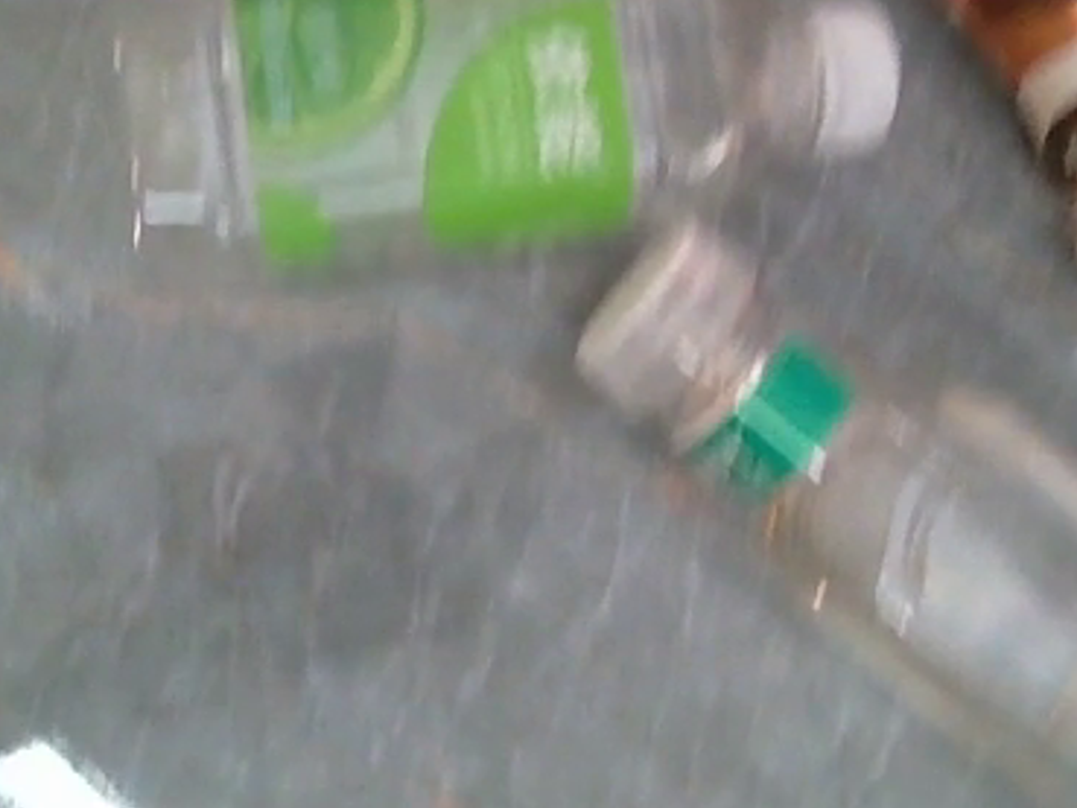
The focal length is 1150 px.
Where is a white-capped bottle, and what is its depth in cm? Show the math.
Pixel: (459, 100)
Opposite edges: (132, 134), (897, 64)
Size in pixels = sqrt((897 - 132)**2 + (134 - 64)**2) = 768 px
Physical size ~ 15.6 cm
Distance from the camera = focal length * physical size / size in pixels = 1150 * 15.6 / 768 = 23.4 cm
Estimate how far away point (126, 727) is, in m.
0.249
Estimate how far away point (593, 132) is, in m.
0.219
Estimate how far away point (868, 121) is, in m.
0.247
